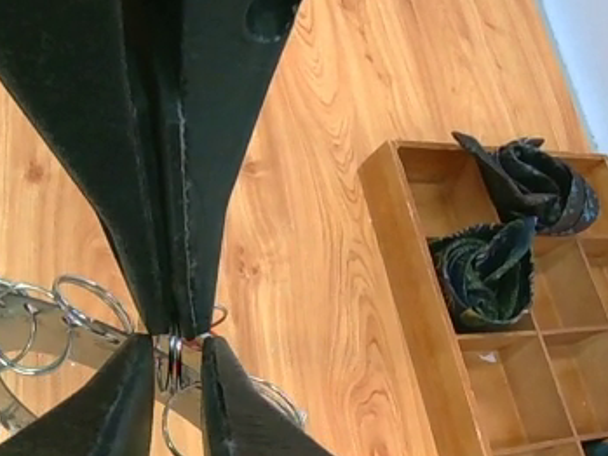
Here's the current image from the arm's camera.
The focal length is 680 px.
The surface at (427, 47) sits 74 cm from the camera.
The camera is separated from the surface at (453, 127) by 70 cm.
Going straight from the surface at (513, 369) to the surface at (340, 427) covers 17 cm.
The photo places the surface at (340, 427) at a depth of 49 cm.
In the comparison between the surface at (284, 366) and the surface at (586, 303), the closer to the camera is the surface at (284, 366).
The photo places the surface at (513, 369) at a depth of 58 cm.
From the viewpoint of this photo, the surface at (504, 230) is 55 cm away.
